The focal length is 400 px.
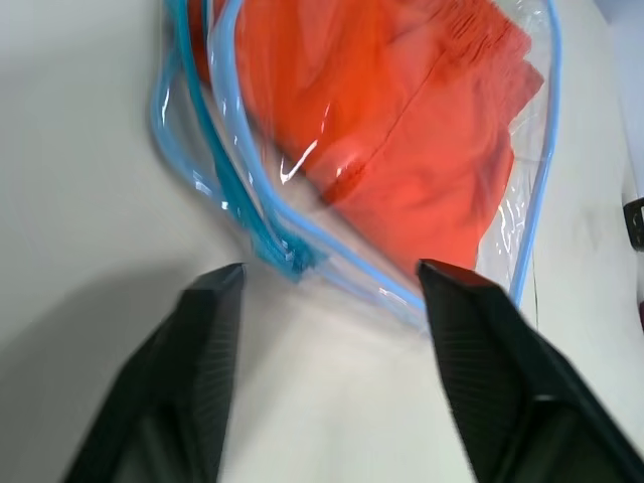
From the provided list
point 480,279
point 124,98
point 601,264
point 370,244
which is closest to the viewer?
point 480,279

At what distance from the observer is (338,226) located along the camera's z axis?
143 mm

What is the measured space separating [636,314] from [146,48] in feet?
1.725

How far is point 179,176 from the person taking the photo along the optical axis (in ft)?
0.379

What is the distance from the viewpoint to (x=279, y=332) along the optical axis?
12.5cm

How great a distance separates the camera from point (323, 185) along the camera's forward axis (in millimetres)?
140

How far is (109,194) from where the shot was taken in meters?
0.104

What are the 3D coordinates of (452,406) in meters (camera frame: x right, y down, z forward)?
(0.028, 0.034, 0.081)

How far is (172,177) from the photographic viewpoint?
4.51 inches

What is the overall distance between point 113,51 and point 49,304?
7.4 centimetres

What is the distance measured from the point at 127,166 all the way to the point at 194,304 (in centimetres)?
5.6

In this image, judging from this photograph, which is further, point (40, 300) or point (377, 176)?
point (377, 176)

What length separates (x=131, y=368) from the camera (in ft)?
0.216

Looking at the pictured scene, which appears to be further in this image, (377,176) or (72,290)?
(377,176)

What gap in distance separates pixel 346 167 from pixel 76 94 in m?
0.084

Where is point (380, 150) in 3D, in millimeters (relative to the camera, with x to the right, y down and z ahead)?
(25, -34, 149)

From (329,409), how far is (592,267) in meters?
0.357

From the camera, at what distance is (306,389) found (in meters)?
0.126

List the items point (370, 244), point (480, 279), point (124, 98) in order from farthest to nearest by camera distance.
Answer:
point (370, 244), point (124, 98), point (480, 279)

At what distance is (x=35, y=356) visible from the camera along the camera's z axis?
84 mm

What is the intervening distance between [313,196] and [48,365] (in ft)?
0.295

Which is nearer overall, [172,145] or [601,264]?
[172,145]

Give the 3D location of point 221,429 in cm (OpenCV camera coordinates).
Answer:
(-1.8, 3.6, 7.5)
